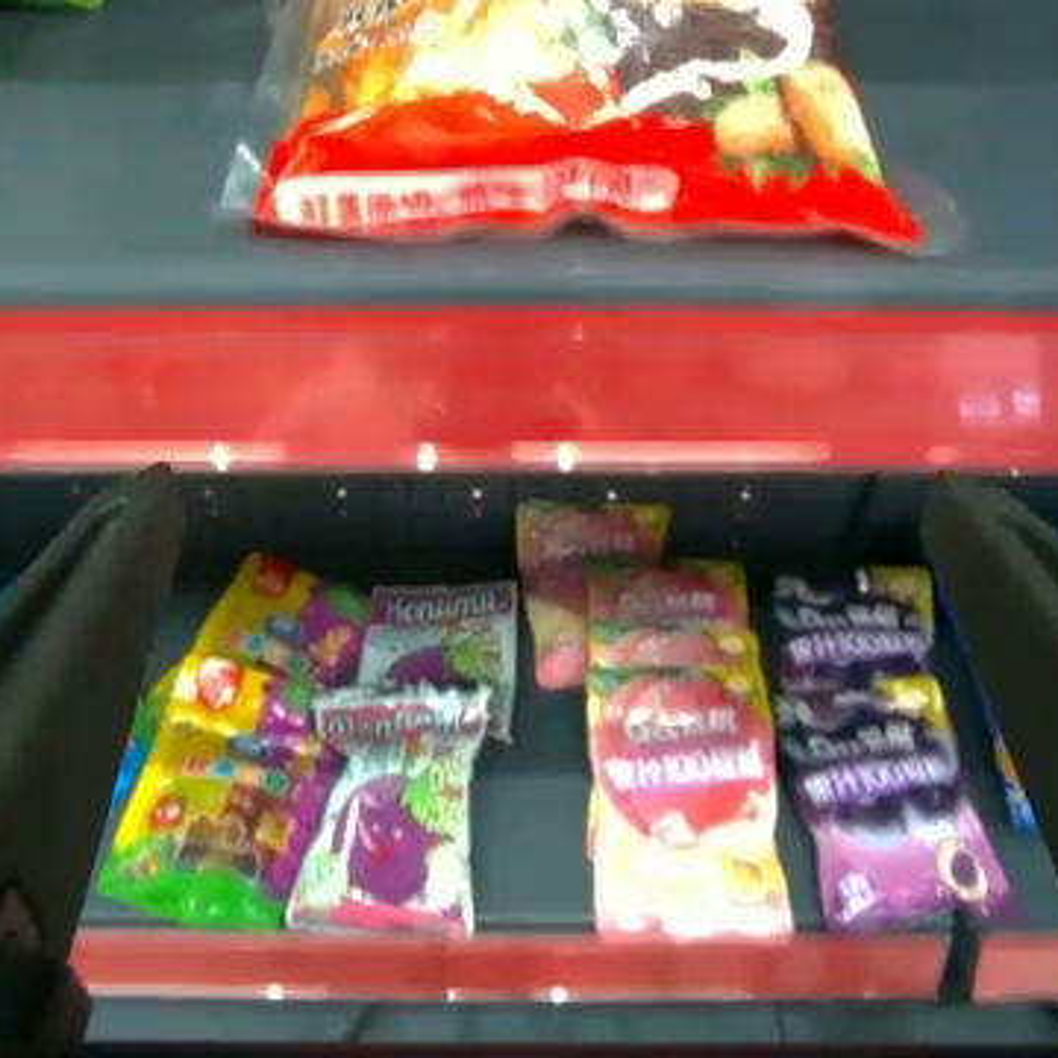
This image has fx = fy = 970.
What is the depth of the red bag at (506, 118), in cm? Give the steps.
Real size ≈ 17.9 cm
Edges: (253, 113), (867, 126)
Apparent size = √((867 − 253)² + (126 − 113)²) = 614 px
Depth = focal length × real size ÷ apparent size = 970 × 17.9 ÷ 614 = 28.3 cm
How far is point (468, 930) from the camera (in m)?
0.529
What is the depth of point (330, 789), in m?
0.576
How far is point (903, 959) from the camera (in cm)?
54.4
